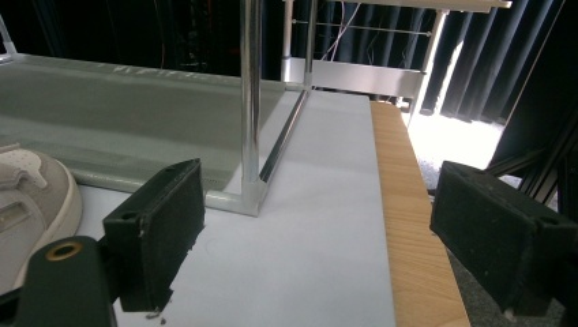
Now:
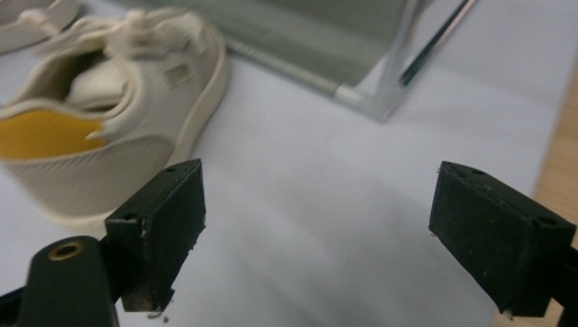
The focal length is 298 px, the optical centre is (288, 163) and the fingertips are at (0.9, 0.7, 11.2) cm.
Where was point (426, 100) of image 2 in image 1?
[285, 189]
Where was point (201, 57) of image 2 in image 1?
[42, 192]
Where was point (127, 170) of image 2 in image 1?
out of view
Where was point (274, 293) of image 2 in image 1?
out of view
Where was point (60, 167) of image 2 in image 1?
out of view
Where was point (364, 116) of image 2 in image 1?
[236, 213]
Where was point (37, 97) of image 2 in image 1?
out of view
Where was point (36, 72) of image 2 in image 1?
out of view
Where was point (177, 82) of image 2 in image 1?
[9, 224]
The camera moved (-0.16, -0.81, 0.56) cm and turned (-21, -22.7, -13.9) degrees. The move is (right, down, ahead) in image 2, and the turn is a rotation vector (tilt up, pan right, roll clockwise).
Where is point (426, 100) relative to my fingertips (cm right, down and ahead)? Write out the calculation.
In image 1: (285, 189)
Lens distortion: small, but the parallax is too slight for a reliable depth
Depth by eye: about 19.1 cm
Right of the camera = (x - centre x) * depth / focal length = (426 - 288) * 19.1 / 298 = 8.8 cm
Down from the camera = (y - centre y) * depth / focal length = (100 - 163) * 19.1 / 298 = -4.0 cm
From the fingertips = (right, down, depth) - fingertips = (8.8, -4.0, 19.1) - (0.9, 0.7, 11.2) = (7.9, -4.7, 7.9) cm
If I closed now, would that point be between the fingertips? no
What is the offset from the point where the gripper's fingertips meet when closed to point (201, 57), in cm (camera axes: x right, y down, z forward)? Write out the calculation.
In image 1: (42, 192)
Lens distortion: small, but the parallax is too slight for a reliable depth
Depth by eye: about 17.8 cm
Right of the camera = (x - centre x) * depth / focal length = (201 - 288) * 17.8 / 298 = -5.2 cm
Down from the camera = (y - centre y) * depth / focal length = (57 - 163) * 17.8 / 298 = -6.3 cm
From the fingertips = (right, down, depth) - fingertips = (-5.2, -6.3, 17.8) - (0.9, 0.7, 11.2) = (-6.1, -7.0, 6.6) cm
If I closed now, would that point be between the fingertips? no
